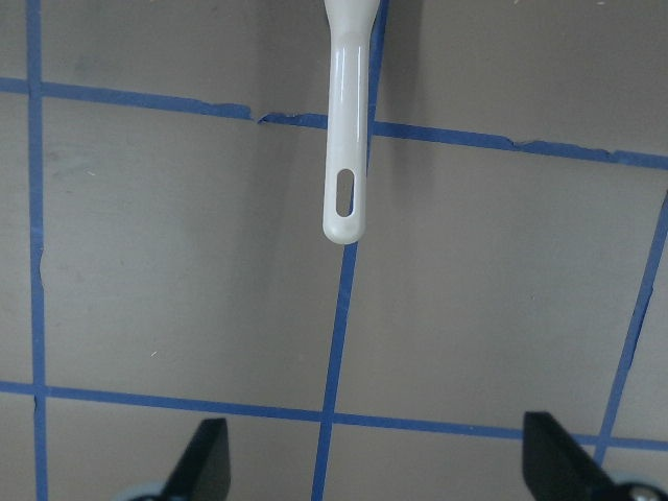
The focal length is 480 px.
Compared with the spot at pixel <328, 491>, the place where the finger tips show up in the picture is higher.
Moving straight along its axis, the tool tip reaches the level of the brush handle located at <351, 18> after 14.0 cm.
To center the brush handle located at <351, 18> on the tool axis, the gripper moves 0.4 cm left and 18.0 cm up.
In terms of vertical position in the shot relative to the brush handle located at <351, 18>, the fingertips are further down.
